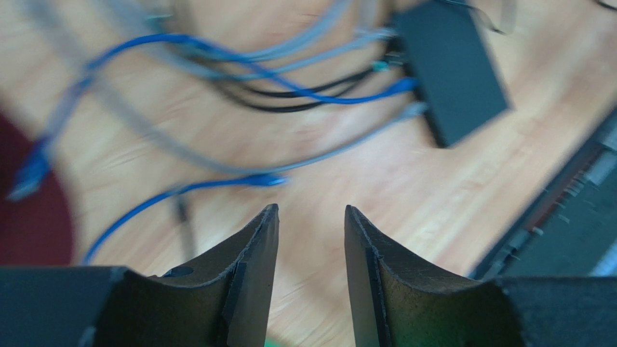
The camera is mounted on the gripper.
Q: how far do I still have to push forward to be even with the maroon cloth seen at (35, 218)
A: 0.073 m
Q: For alignment with the maroon cloth, would you move the gripper left or right?
A: left
